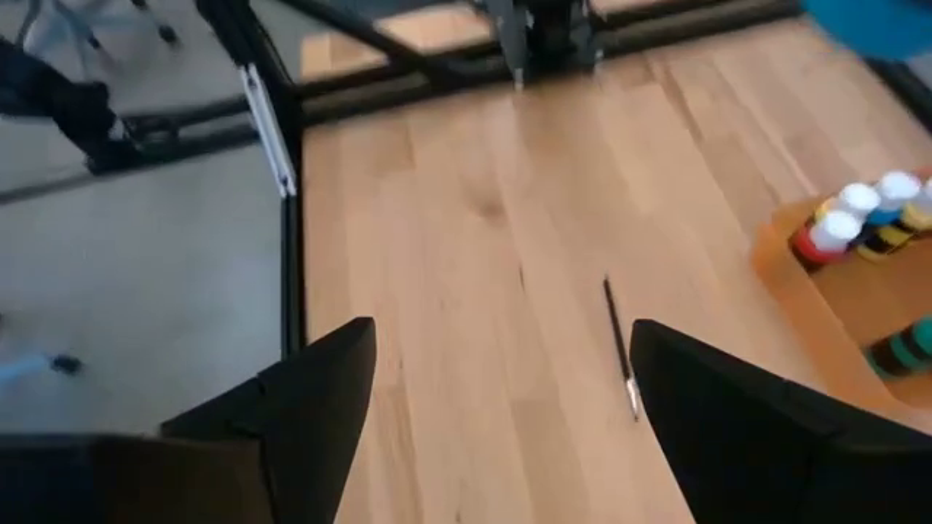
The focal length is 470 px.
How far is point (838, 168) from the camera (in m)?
0.514
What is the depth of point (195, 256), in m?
1.611
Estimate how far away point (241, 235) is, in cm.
163.4
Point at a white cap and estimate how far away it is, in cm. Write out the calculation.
Location: (836, 230)
Edges: (823, 218), (848, 242)
Span in pixels = √((848 - 823)² + (242 - 218)²) = 35 px
Real span ≈ 2.6 cm
Depth = focal length · real span / span in pixels = 470 · 2.6 / 35 = 34.9 cm
